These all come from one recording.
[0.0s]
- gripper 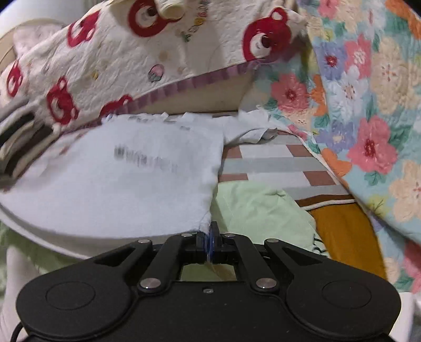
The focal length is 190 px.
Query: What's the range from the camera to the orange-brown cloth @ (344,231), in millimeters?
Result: The orange-brown cloth @ (344,231) sits about 282 mm away.
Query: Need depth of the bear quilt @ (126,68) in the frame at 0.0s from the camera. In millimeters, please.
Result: About 666 mm.
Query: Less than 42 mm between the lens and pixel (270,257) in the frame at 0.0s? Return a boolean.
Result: false
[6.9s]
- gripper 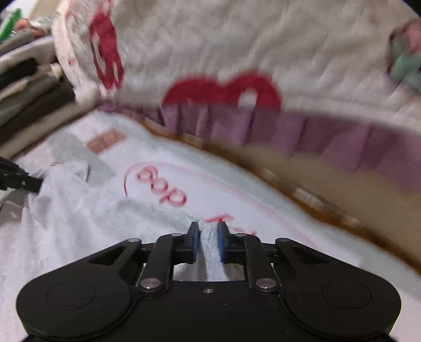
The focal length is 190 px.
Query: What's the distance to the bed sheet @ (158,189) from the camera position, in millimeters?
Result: Roughly 221 mm.
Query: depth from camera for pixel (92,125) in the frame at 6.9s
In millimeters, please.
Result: Estimated at 357 mm.
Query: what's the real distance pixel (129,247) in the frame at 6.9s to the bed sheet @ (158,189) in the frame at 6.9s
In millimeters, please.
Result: I'd say 144 mm.
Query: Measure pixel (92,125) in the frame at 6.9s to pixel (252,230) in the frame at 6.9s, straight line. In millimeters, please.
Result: Close to 382 mm.
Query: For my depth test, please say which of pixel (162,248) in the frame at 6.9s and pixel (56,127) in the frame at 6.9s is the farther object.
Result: It would be pixel (56,127) in the frame at 6.9s.
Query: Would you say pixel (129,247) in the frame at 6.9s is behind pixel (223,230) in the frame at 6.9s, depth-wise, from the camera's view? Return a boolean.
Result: false
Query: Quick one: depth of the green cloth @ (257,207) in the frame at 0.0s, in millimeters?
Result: It's 309 mm away.
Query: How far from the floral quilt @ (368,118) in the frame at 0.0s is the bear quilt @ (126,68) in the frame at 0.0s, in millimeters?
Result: Somewhere around 870 mm.
